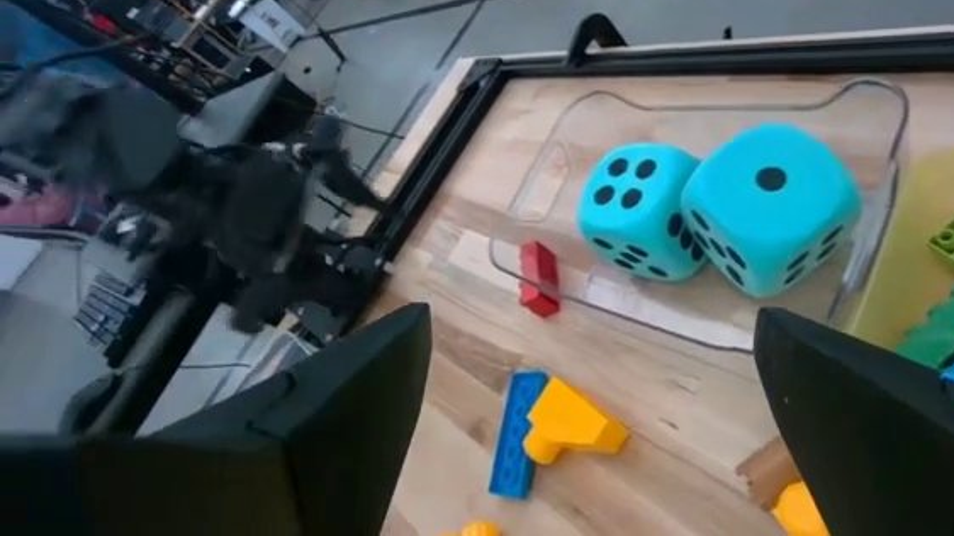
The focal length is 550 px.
Input: After an up-down flip of the picture, where would the blue brick seen at (511, 474) sit relative to the green brick seen at (937, 340): right or left?
Output: Left
Input: Switching sharp focus from the blue brick seen at (511, 474) to the green brick seen at (937, 340), should the focus distance move nearer or farther?
Output: Nearer
Input: Should a hand pushing the green brick seen at (937, 340) toward the gripper rest on its right side, camera's view?
Output: Yes
Input: Using a heat-style depth colormap where near is light and far is dark, would the blue brick seen at (511, 474) or the green brick seen at (937, 340) be the lighter patch? Answer the green brick seen at (937, 340) or the blue brick seen at (511, 474).
Output: The green brick
